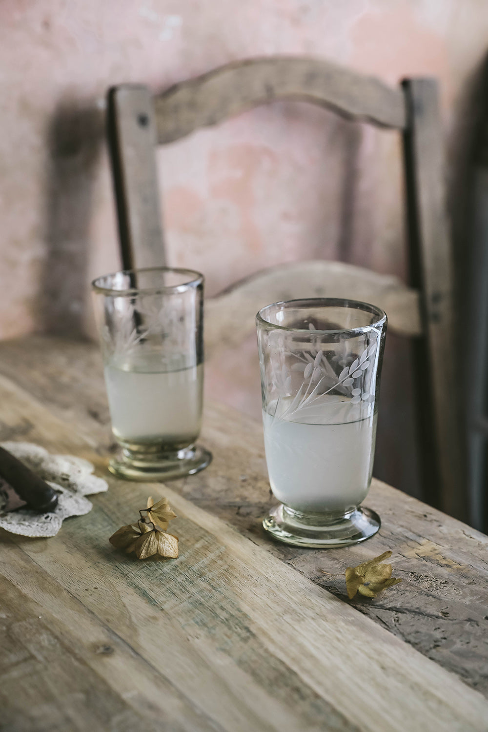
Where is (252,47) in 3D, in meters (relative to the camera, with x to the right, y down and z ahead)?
(0.02, -0.62, 1.29)

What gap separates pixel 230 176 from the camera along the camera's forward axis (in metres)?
1.32

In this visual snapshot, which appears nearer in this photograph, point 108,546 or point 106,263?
point 108,546

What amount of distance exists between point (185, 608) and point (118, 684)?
0.25ft

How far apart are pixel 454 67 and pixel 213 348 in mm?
956

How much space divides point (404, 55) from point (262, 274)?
2.20 ft

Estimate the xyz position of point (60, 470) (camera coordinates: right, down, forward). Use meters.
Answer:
(-0.17, 0.10, 0.63)

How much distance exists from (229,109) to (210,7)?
0.20 metres

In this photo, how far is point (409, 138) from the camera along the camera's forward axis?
1.39 m

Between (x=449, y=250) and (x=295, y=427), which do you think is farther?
(x=449, y=250)

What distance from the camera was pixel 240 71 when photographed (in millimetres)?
1184

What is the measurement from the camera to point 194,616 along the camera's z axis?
0.45 meters

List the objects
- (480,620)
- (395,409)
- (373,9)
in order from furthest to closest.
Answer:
(395,409) → (373,9) → (480,620)

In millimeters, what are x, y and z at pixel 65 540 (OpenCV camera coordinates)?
(-147, 143, 549)

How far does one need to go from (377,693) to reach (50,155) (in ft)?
3.20

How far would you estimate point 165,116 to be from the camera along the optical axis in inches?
44.4

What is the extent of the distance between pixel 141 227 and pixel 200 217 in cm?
23

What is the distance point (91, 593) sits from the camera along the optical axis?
0.48 m

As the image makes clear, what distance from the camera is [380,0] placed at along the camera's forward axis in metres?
1.42

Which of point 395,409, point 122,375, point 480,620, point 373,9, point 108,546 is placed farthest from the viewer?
point 395,409

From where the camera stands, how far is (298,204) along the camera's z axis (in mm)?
1438

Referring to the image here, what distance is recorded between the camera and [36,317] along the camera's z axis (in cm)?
115

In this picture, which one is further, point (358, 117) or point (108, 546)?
point (358, 117)
